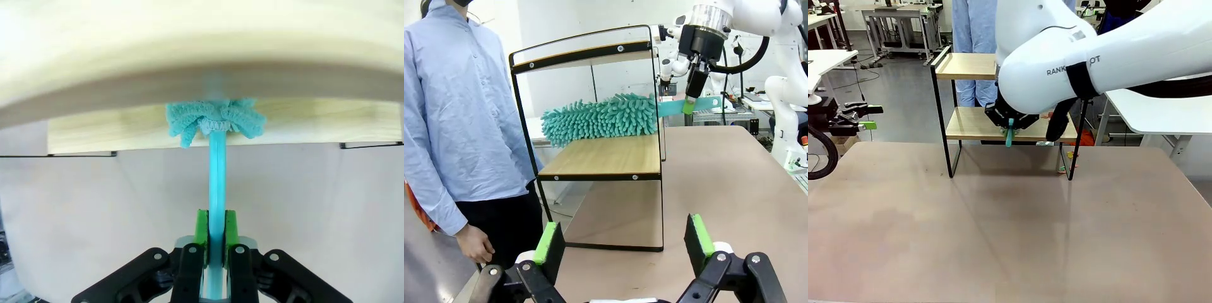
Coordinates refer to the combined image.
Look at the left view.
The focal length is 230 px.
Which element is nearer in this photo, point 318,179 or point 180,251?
point 180,251

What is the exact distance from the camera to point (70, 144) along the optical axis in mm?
223

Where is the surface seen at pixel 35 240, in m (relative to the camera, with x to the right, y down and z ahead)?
(-0.405, 0.204, 0.428)

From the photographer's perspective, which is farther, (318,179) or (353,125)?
(318,179)

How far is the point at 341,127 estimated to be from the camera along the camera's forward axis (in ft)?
0.605

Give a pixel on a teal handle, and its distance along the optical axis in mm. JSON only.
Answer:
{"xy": [216, 170], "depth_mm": 126}

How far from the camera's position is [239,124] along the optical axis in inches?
4.89

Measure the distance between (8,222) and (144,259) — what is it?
623 millimetres

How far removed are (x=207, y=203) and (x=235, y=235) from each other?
253 mm

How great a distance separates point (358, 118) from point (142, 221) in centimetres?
35.8

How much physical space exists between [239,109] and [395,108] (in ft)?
0.631

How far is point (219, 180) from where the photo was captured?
0.126m

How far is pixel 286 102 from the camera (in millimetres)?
192

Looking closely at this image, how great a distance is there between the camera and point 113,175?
0.390m

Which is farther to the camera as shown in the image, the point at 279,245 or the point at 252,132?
the point at 279,245

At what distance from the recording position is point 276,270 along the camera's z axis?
92mm

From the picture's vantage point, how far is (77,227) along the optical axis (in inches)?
15.97

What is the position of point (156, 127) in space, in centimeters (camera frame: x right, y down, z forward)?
(-4.2, -2.8, 20.9)
